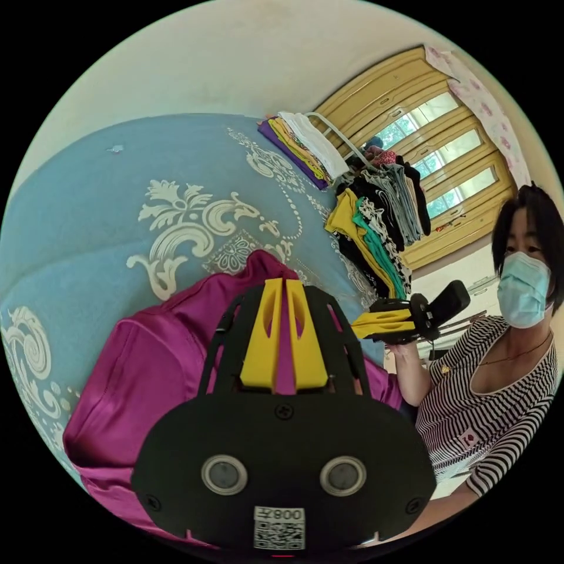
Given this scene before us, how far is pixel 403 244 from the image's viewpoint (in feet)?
2.564

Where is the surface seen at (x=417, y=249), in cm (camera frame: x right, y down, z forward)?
(153.2, -43.1, 150.1)

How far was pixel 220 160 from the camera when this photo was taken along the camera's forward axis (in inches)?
12.72

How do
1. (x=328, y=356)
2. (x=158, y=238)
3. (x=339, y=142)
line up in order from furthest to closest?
(x=339, y=142)
(x=158, y=238)
(x=328, y=356)

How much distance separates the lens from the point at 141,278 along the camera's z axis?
0.161 meters

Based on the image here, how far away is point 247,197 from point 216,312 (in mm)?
273

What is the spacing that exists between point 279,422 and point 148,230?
0.269 meters

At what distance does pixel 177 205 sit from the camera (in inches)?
8.70

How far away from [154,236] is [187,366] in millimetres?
182

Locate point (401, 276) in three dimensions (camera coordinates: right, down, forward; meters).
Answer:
(0.441, -0.039, 0.527)

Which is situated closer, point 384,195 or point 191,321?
point 191,321

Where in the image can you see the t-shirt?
(147, 376)

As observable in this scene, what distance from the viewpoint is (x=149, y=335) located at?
0.140m

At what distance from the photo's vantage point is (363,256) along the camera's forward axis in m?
0.503

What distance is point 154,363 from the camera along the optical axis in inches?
5.39

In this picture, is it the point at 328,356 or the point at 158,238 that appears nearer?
the point at 328,356

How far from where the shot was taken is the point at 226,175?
1.045ft

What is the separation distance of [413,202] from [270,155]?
715 mm
